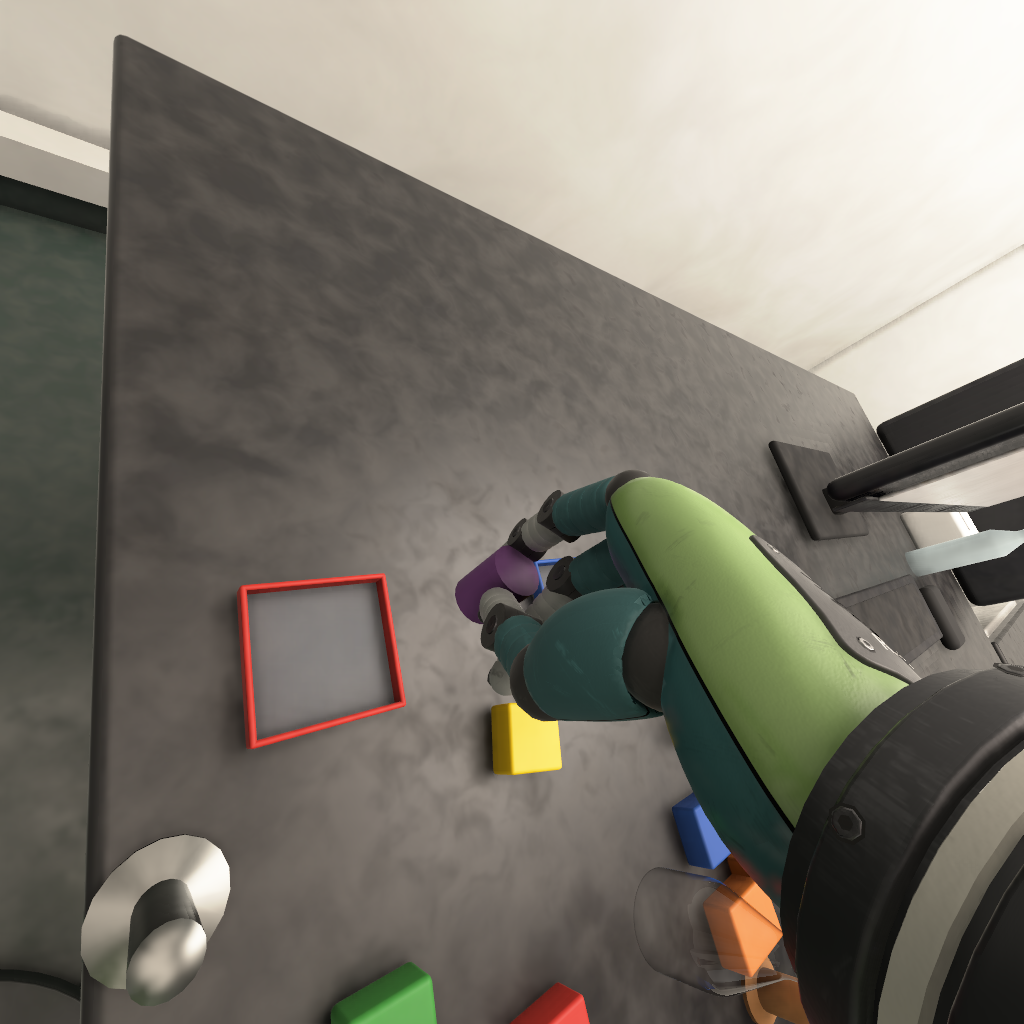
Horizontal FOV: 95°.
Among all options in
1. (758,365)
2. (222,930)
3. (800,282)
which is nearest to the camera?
(222,930)

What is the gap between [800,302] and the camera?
2260mm

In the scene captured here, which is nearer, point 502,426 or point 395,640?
point 395,640

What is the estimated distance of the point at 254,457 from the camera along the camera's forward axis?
35.2cm

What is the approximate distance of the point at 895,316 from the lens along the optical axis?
2.612 metres

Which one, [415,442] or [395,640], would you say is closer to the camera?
[395,640]

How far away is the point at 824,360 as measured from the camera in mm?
2912

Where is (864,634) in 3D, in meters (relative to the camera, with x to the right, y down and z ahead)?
(0.062, 0.022, 0.082)

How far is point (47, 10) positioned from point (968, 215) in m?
3.011

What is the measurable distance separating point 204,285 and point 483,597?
38.3cm

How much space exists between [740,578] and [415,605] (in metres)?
0.323

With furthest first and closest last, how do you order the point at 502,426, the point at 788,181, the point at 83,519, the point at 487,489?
1. the point at 788,181
2. the point at 83,519
3. the point at 502,426
4. the point at 487,489

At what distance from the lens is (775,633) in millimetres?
77

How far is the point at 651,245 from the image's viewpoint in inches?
66.74

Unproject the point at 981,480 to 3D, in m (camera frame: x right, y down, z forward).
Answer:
(0.638, -0.043, 0.630)

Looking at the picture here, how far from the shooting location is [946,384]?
8.105 feet

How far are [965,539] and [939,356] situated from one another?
1.946m

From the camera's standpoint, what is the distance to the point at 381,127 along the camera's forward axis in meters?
1.136

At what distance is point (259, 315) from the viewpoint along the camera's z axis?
402 millimetres

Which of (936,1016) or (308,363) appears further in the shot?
(308,363)

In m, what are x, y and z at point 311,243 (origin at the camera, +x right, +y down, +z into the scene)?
(-0.203, -0.271, 0.469)

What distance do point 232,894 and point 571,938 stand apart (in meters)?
0.246

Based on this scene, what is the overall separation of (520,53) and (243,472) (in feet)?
4.174
